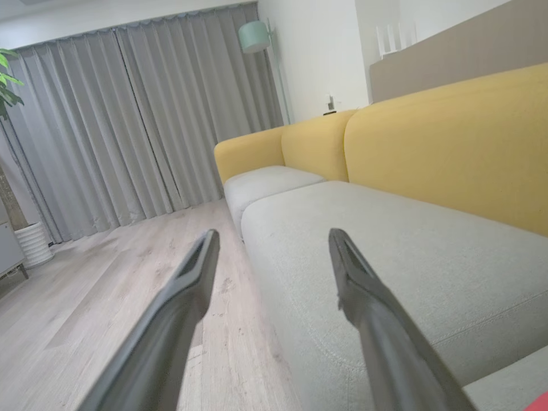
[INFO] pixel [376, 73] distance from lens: 1.51 m.
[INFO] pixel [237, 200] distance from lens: 1.60 m.
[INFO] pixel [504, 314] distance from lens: 0.41 m.
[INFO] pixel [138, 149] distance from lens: 3.12 m.
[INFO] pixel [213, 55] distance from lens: 3.11 m.
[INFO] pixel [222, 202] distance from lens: 3.16 m.
